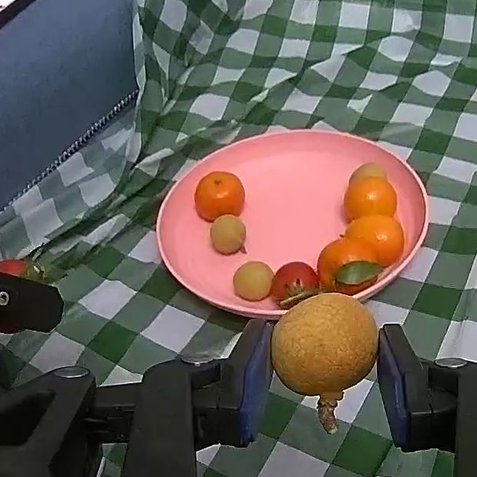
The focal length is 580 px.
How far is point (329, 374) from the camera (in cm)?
12.6
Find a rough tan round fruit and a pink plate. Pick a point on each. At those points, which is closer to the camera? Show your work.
Rough tan round fruit: at (324, 343), depth ≈ 12.6 cm
Pink plate: at (300, 163), depth ≈ 48.2 cm
Comparison: 12.6 < 48.2
Answer: rough tan round fruit
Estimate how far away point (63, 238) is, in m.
0.420
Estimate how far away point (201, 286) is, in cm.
38.1
